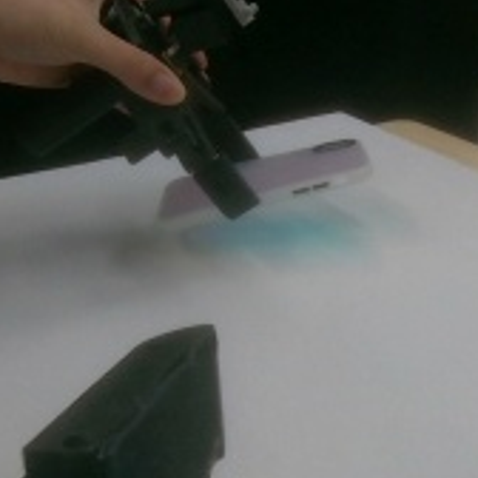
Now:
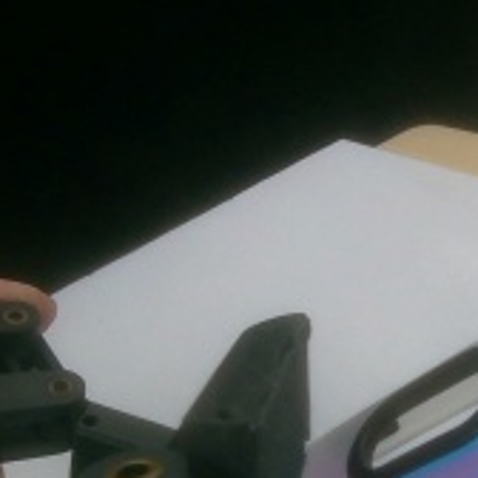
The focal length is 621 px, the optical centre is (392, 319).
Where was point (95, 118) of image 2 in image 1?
hidden
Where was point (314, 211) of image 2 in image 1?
hidden
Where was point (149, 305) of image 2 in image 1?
hidden
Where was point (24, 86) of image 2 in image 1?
hidden
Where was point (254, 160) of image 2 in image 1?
hidden
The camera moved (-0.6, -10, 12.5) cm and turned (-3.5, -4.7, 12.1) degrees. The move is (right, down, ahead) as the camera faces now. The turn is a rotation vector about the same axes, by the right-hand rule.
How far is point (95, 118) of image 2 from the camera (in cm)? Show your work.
Same point in image 1: hidden, so can't triangulate
Estimated depth ≈ 84.7 cm
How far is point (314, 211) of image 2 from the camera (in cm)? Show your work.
Same point in image 1: hidden, so can't triangulate
Estimated depth ≈ 46.0 cm
